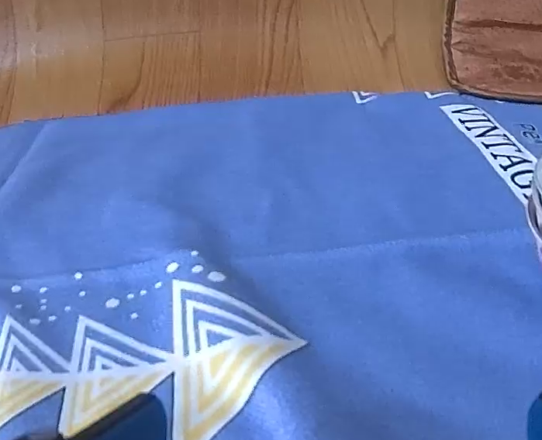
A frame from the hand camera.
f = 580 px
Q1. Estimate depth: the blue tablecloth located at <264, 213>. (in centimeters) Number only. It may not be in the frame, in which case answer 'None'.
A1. 31.6

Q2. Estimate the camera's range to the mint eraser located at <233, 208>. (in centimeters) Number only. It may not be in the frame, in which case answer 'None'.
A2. None

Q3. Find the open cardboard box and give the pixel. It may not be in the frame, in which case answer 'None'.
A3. None

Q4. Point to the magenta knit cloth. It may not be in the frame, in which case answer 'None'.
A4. None

